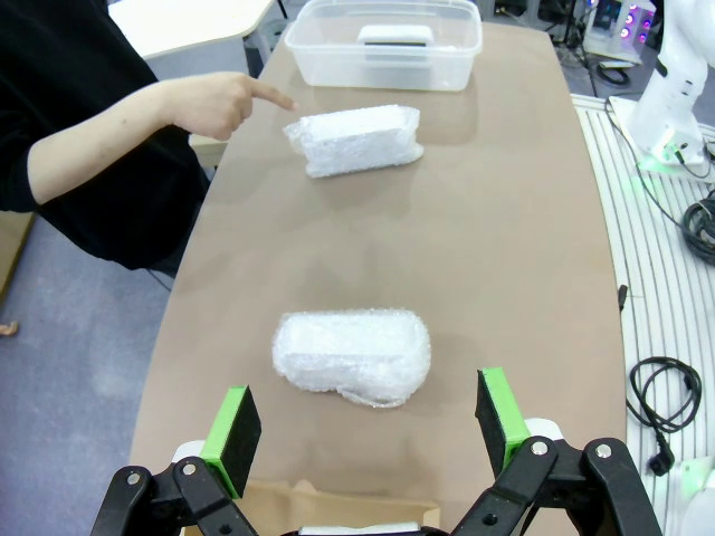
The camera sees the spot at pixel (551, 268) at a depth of 48.9 cm.
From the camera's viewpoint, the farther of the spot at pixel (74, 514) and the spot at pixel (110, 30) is the spot at pixel (74, 514).
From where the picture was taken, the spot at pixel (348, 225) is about 54.3 cm away.
